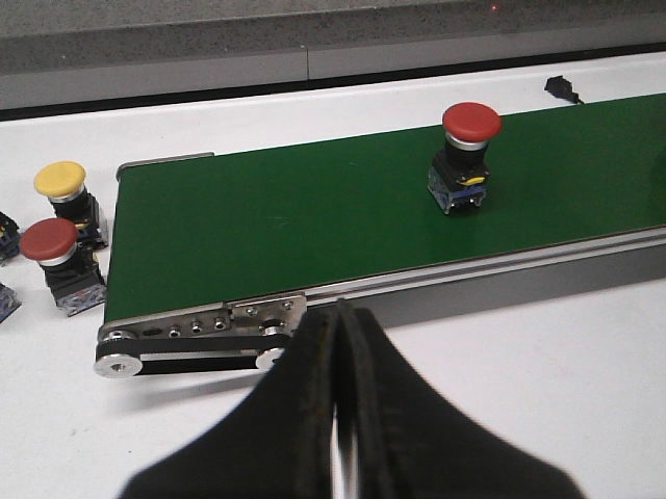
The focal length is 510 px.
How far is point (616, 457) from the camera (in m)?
0.334
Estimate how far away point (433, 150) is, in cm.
43.3
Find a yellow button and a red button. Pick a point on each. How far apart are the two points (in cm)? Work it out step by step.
Yellow button: pixel (58, 179), depth ≈ 40.3 cm
Red button: pixel (470, 122), depth ≈ 33.1 cm
Gap across the image ≈ 30.6 cm
Depth gap = 40.3 - 33.1 = 7.2 cm
Distance = √(gap across the image² + depth gap²) = √(30.6² + 7.2²) = 31.4 cm
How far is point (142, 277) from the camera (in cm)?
34.6
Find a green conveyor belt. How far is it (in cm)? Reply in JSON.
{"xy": [251, 224], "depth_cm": 37.9}
